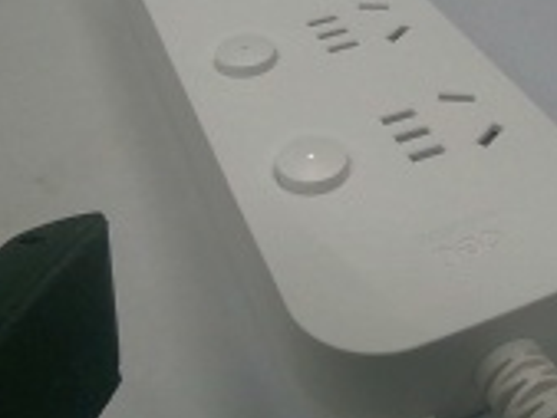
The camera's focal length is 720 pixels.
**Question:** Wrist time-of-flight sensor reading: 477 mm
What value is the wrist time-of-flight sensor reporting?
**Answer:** The wrist time-of-flight sensor is reporting 477 mm.

**Question:** Distance of the spot at <357, 149> from the lens? Answer in a sentence.
**Answer:** Looking through the camera, the spot at <357, 149> is about 14.4 cm away.

**Question:** Give me the range from the camera to the spot at <166, 330>. Answer in a sentence.
**Answer:** The spot at <166, 330> lies at roughly 15.6 cm from the camera.

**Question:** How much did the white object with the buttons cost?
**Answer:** The photo doesn't show what it cost, so I can't tell.

**Question:** Where along the depth axis is the power strip at <354, 123>, counting from the camera? Answer in a sentence.
**Answer:** The power strip at <354, 123> has a depth from the camera of 14.9 cm.

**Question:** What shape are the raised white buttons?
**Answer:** round

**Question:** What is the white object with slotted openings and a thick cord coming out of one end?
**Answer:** a power strip

**Question:** Compute the depth of the spot at <103, 159> in camera coordinates. Answer in a sentence.
**Answer:** The distance from the camera to the spot at <103, 159> is 19.5 cm.

